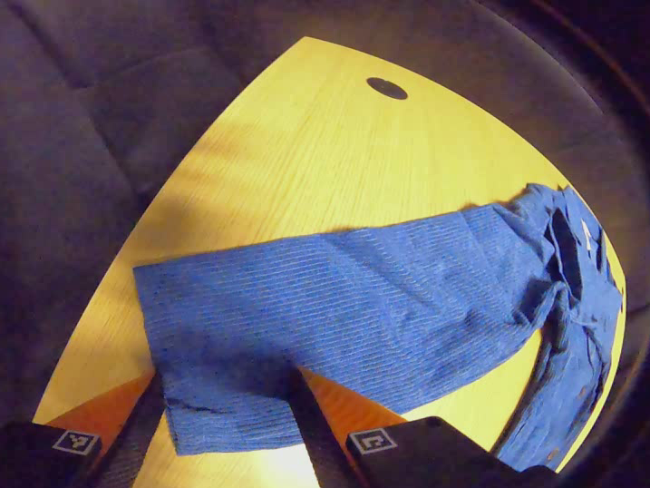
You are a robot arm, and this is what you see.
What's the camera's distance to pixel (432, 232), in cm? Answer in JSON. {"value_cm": 23.2}
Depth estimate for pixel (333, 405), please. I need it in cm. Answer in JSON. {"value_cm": 10.3}
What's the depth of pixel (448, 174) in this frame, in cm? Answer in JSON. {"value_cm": 27.8}
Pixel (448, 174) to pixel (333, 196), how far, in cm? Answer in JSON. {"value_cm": 14.3}
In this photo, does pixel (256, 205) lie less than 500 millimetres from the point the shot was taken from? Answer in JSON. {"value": true}
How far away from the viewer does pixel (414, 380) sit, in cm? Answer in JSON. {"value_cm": 17.3}
